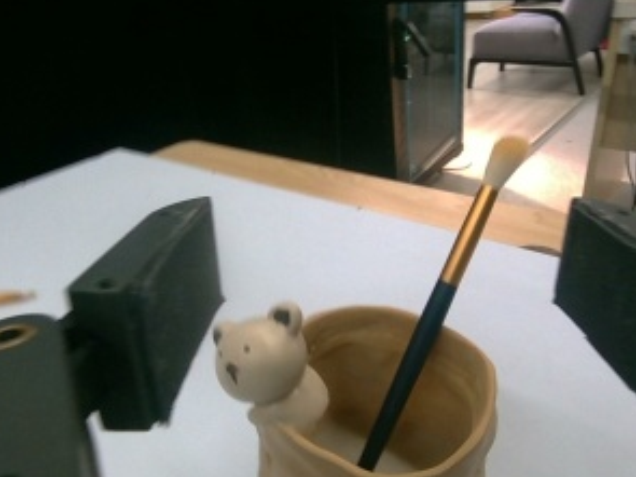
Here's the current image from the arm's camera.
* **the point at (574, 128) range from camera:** 233.0 centimeters.
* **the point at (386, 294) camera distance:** 30.5 centimeters.
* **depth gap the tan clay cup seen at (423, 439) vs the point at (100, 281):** 10.9 centimeters.
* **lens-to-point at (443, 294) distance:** 15.7 centimeters.
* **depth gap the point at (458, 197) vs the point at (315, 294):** 13.4 centimeters.
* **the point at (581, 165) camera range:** 193.5 centimeters.
